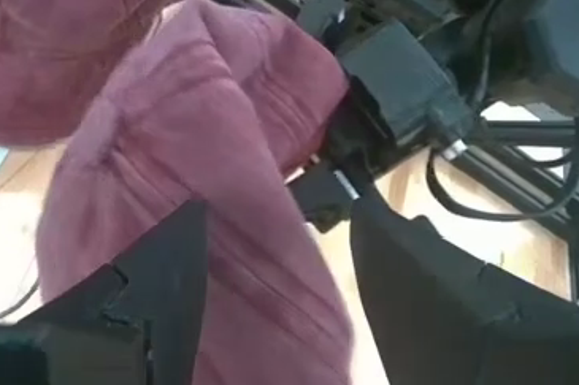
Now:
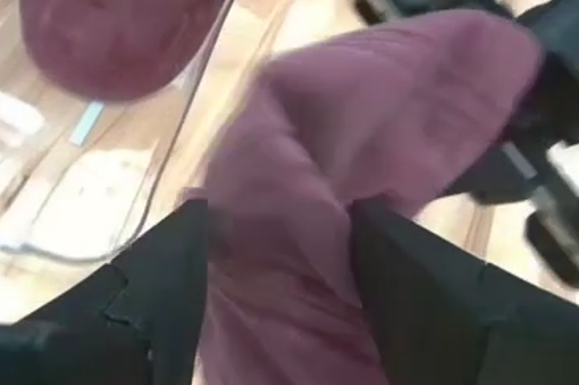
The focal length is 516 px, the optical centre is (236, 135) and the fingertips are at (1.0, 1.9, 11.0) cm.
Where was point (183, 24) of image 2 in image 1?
[94, 72]
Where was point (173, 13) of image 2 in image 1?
[84, 62]
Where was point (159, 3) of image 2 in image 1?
[69, 52]
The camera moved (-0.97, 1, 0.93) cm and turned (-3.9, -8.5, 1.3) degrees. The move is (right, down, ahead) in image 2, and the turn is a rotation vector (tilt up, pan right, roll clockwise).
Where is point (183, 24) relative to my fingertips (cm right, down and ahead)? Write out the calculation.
Same point in image 1: (94, 72)
Lens distortion: small
Without the rotation = (94, 72) rotated by (3.9, 8.5, -1.3) degrees = (171, 41)
Disparity in y = 41 − 24 = 17 px
Pixels from centre = 41 − 135 = -94 px
Depth = (focal length × move down − pixels from centre × move ahead) ÷ disparity = (516 × 1 − (-94) × 0.93) ÷ 17 = (516 − (-87.42)) ÷ 17 = 603.42 ÷ 17 = 35.5 cm
Right of the camera = (x − centre x) × depth ÷ focal length = (183 − 236) × 35.5 ÷ 516 = -3.6 cm
Down from the camera = (y − centre y) × depth ÷ focal length = (24 − 135) × 35.5 ÷ 516 = -7.6 cm
From the fingertips = (right, down, depth) − fingertips = (-3.6, -7.6, 35.5) − (1.0, 1.9, 11.0) = (-4.6, -9.5, 24.5) cm
Between the fingers? no
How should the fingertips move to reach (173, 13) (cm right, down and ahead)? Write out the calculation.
Same point in image 1: (84, 62)
Lens distortion: small
Without the rotation = (84, 62) rotated by (3.9, 8.5, -1.3) degrees = (161, 31)
Disparity in y = 31 − 13 = 18 px
Pixels from centre = 31 − 135 = -104 px
Depth = (focal length × move down − pixels from centre × move ahead) ÷ disparity = (516 × 1 − (-104) × 0.93) ÷ 18 = (516 − (-96.72)) ÷ 18 = 612.72 ÷ 18 = 34.0 cm
Right of the camera = (x − centre x) × depth ÷ focal length = (173 − 236) × 34.0 ÷ 516 = -4.2 cm
Down from the camera = (y − centre y) × depth ÷ focal length = (13 − 135) × 34.0 ÷ 516 = -8.0 cm
From the fingertips = (right, down, depth) − fingertips = (-4.2, -8.0, 34.0) − (1.0, 1.9, 11.0) = (-5.2, -9.9, 23.0) cm
Between the fingers? no
